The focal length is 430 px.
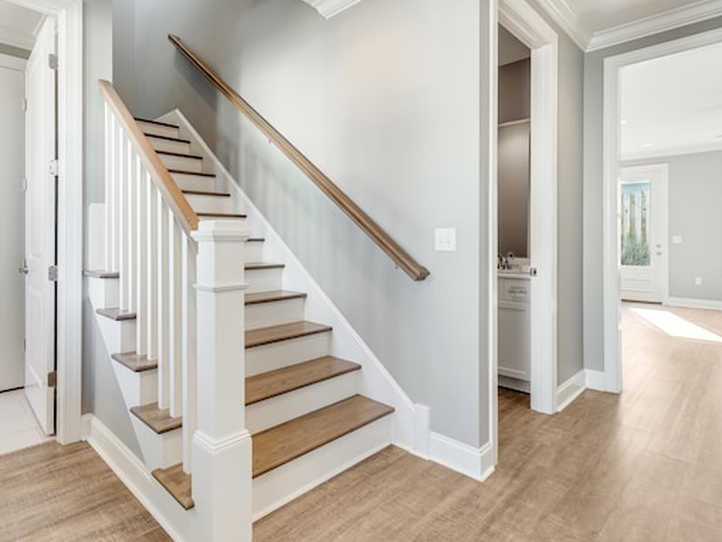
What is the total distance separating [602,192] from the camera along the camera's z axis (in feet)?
10.2

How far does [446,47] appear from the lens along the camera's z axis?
6.56ft

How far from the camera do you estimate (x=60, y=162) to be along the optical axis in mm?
2155

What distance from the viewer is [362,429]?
209cm

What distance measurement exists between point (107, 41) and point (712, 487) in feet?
11.9

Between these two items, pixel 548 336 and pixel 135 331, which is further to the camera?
pixel 548 336

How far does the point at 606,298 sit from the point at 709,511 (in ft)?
5.18

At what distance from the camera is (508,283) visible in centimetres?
298

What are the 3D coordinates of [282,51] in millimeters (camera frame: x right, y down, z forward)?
(-526, -1471, 2848)

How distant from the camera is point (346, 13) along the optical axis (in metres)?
2.41

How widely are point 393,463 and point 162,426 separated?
107cm

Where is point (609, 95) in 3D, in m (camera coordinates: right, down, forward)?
(1.72, -1.22, 3.07)

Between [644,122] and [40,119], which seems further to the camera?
[644,122]

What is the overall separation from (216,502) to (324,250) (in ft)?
5.05

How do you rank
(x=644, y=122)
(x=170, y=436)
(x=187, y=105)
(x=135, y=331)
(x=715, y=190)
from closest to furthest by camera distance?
(x=170, y=436) < (x=135, y=331) < (x=187, y=105) < (x=644, y=122) < (x=715, y=190)

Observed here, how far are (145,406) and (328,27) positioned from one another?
88.7 inches

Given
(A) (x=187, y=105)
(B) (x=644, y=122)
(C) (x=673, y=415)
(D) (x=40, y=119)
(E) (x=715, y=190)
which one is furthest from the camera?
(E) (x=715, y=190)

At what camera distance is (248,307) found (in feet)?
7.94

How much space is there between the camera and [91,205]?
222 cm

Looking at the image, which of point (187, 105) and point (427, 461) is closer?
point (427, 461)

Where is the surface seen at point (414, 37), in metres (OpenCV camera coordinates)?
(0.26, -1.14, 2.11)

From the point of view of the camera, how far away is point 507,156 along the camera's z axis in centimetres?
342

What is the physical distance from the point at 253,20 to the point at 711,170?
7110mm
